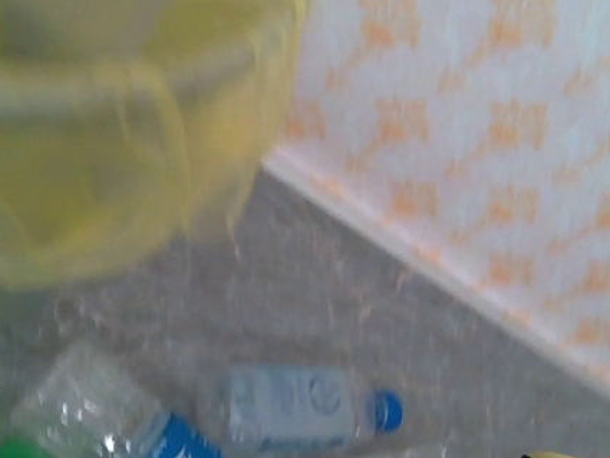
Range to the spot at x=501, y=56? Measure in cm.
That's 46.5 centimetres.
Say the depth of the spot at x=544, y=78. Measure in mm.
About 471 millimetres from the camera.
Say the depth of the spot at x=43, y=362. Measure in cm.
Roughly 34.5 centimetres from the viewpoint.
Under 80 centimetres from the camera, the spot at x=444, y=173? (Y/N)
Y
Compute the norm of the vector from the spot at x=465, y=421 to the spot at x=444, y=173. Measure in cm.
Roughly 23.8 centimetres.
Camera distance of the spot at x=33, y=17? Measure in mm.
327 millimetres from the camera.
